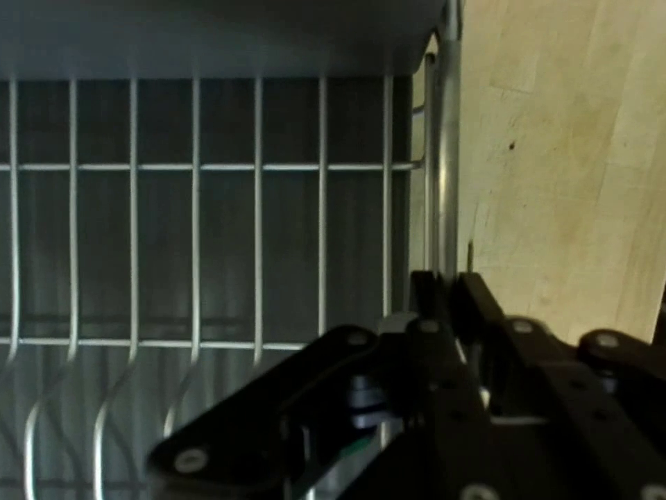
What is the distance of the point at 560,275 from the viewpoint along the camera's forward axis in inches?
10.85

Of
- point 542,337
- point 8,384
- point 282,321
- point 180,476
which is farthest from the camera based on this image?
point 8,384

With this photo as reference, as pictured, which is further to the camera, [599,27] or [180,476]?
[599,27]

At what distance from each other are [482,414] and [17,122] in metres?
0.263

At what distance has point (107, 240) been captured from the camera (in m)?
0.256

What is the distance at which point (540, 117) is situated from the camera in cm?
27.6

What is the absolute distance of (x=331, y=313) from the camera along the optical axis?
0.247 meters

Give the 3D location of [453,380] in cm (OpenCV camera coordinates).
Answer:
(2.3, 2.5, 9.7)

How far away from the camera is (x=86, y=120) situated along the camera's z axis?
0.254 meters

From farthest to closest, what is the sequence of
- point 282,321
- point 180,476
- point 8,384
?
point 8,384 → point 282,321 → point 180,476

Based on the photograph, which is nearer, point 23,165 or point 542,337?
point 542,337

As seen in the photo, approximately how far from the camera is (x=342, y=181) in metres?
0.242

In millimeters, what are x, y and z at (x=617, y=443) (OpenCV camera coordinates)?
(45, 30, 78)

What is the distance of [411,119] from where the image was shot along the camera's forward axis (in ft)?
0.757

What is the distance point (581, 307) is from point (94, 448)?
27.1cm

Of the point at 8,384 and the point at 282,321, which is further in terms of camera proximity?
the point at 8,384

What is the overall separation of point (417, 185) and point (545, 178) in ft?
0.281

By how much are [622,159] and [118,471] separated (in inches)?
12.47

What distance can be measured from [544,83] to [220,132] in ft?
0.578

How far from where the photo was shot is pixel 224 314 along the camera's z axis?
25.2 centimetres

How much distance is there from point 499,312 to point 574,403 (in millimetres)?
48

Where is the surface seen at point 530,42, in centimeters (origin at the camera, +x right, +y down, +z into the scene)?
(10.8, -11.4, 27.7)

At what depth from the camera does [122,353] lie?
0.260 meters
